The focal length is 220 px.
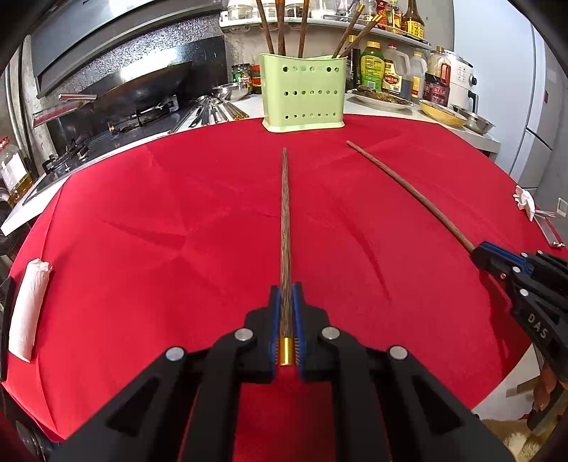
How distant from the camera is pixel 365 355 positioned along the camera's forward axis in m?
0.062

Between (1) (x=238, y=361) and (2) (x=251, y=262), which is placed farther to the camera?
(2) (x=251, y=262)

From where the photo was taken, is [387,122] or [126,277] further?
[387,122]

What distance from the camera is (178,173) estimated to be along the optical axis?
0.250 m

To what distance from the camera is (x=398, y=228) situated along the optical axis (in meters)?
0.171

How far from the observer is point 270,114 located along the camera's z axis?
31.5 cm

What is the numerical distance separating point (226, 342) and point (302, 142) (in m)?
0.288

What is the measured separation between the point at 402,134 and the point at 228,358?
0.440m

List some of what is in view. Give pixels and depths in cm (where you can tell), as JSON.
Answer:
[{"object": "gold end cap", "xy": [286, 352]}, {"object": "red tablecloth", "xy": [142, 220], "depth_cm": 19.1}]

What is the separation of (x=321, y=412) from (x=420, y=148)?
1.272 feet

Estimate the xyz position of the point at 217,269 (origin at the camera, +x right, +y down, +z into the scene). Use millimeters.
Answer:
(-46, 21, 149)

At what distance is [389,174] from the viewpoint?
23.0 centimetres

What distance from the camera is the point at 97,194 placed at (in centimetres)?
24.4

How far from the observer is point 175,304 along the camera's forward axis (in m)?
0.130

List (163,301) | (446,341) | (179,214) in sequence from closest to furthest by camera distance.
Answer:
1. (446,341)
2. (163,301)
3. (179,214)

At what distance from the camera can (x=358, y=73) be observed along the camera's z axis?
25.02 inches

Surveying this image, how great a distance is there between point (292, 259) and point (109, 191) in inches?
11.57

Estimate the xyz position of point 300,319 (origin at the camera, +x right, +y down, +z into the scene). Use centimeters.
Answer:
(0.7, 3.3, 8.6)
